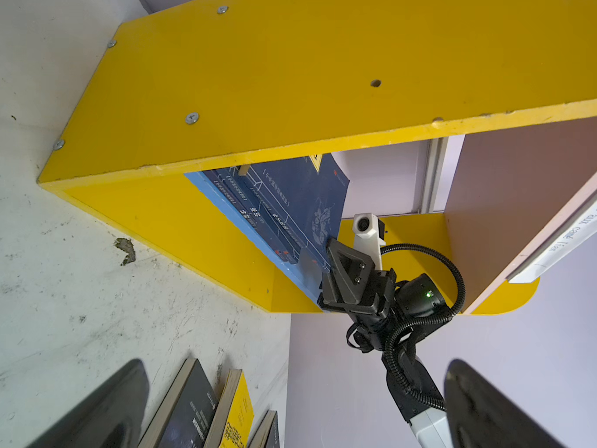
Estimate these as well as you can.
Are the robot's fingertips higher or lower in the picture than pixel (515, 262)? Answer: Lower.
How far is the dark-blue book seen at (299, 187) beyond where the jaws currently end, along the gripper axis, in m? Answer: 0.22 metres.
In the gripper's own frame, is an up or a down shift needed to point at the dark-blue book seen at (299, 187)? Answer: Down.
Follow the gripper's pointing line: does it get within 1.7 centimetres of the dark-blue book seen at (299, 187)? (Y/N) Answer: N.
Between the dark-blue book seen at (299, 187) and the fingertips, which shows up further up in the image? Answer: The dark-blue book seen at (299, 187).
